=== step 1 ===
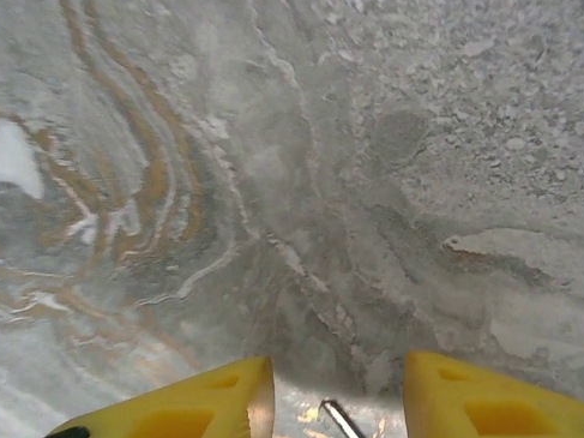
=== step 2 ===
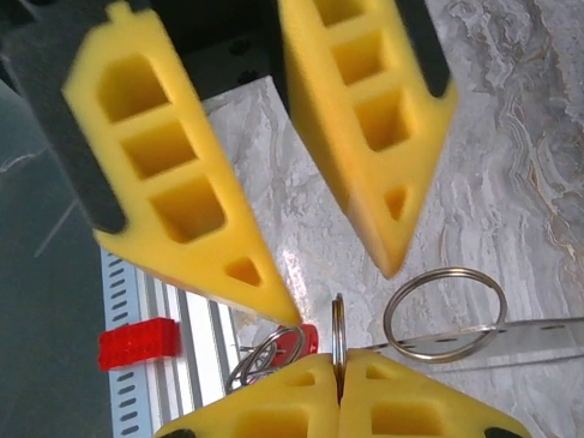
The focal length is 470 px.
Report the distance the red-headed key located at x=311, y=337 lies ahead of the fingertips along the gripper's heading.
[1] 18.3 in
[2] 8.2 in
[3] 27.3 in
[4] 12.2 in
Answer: 2
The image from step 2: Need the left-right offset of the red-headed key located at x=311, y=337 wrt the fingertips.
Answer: Left 0.7 in
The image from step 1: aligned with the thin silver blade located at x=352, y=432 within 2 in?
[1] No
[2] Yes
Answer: 2
